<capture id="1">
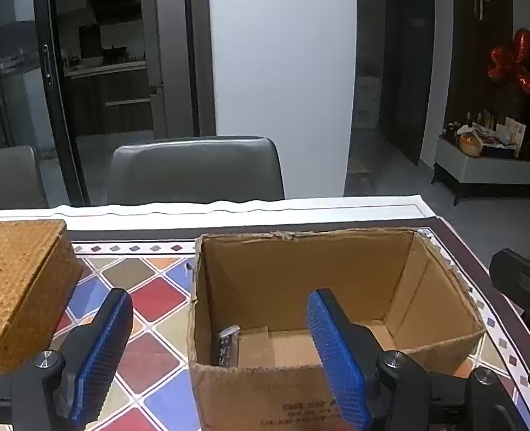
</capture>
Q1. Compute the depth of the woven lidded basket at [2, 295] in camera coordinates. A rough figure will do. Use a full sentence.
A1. The woven lidded basket at [2, 295] appears at a camera distance of 289 mm.

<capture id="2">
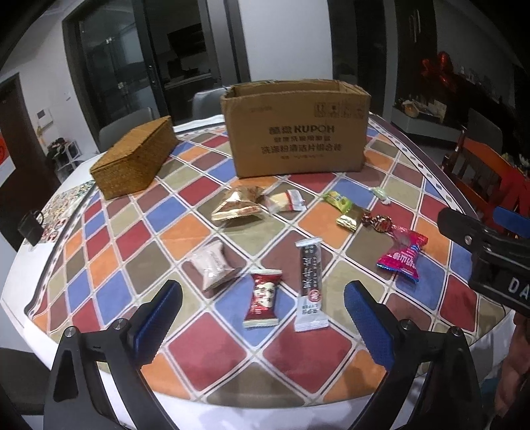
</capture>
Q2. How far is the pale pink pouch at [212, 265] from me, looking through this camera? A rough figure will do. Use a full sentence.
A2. The camera sees the pale pink pouch at [212, 265] at a depth of 217 mm.

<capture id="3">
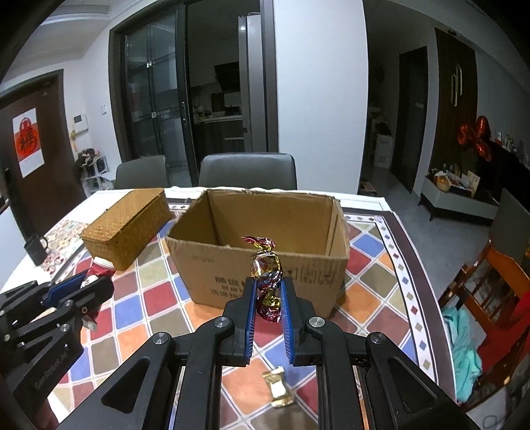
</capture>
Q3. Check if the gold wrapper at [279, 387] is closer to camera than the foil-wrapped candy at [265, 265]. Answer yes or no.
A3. No

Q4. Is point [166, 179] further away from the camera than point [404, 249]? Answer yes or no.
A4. Yes

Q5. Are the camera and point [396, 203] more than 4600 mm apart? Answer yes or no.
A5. No

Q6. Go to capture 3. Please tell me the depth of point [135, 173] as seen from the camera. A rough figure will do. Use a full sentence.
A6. Relative to the camera, point [135, 173] sits at a depth of 863 mm.

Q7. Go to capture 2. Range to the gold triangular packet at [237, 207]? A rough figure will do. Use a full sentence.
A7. The picture puts the gold triangular packet at [237, 207] at a depth of 270 mm.

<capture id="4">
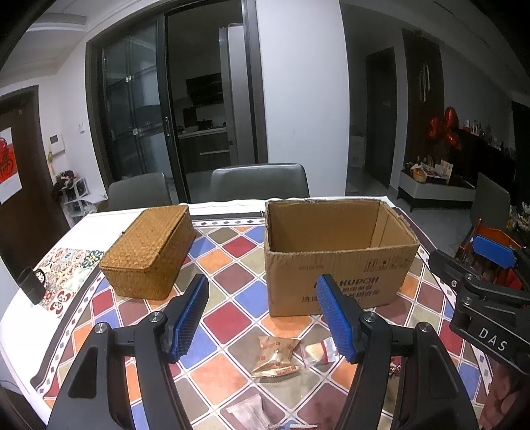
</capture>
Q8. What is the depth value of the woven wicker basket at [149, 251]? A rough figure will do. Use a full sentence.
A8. From the viewpoint of this photo, the woven wicker basket at [149, 251] is 357 mm away.

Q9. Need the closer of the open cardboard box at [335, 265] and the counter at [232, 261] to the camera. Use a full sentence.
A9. From the camera's viewpoint, the closer of the open cardboard box at [335, 265] and the counter at [232, 261] is the open cardboard box.

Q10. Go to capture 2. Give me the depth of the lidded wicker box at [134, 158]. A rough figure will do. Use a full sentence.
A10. The lidded wicker box at [134, 158] appears at a camera distance of 349 mm.

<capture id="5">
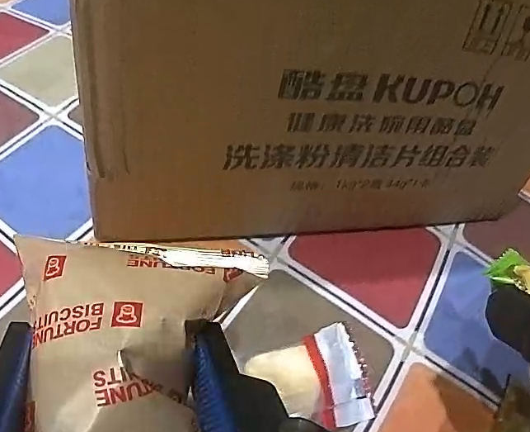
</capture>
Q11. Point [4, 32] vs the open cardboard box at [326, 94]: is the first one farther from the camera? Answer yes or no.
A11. Yes

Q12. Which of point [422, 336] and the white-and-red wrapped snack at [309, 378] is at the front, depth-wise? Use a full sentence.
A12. When point [422, 336] and the white-and-red wrapped snack at [309, 378] are compared by distance to the camera, the closer is the white-and-red wrapped snack at [309, 378].

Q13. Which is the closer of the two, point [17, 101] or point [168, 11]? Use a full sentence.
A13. Checking point [17, 101] against point [168, 11], the one with less depth is point [168, 11].

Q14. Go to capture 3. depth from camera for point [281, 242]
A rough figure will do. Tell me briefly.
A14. Along the camera's viewing axis, point [281, 242] is 390 mm out.

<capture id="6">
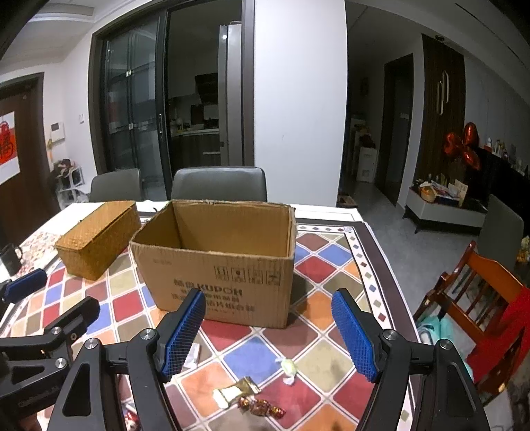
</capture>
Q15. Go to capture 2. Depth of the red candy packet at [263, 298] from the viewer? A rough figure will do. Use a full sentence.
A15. Looking through the camera, the red candy packet at [263, 298] is about 192 mm away.

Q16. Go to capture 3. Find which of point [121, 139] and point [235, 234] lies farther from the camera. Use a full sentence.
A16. Given point [121, 139] and point [235, 234], the farther one from the lens is point [121, 139].

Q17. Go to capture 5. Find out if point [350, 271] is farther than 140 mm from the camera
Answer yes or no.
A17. Yes

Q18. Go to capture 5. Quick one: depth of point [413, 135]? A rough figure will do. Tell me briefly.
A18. The distance between the lens and point [413, 135] is 205 mm.

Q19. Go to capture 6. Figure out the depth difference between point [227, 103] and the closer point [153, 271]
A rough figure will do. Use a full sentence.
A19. The camera's distance to point [227, 103] is greater than its distance to point [153, 271] by 1178 mm.

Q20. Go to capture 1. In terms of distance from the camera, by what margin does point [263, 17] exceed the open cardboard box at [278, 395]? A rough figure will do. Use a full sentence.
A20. Relative to the camera, point [263, 17] is deeper than the open cardboard box at [278, 395] by 909 mm.

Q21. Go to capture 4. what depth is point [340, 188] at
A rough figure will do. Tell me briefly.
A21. Point [340, 188] is at a depth of 1486 mm.

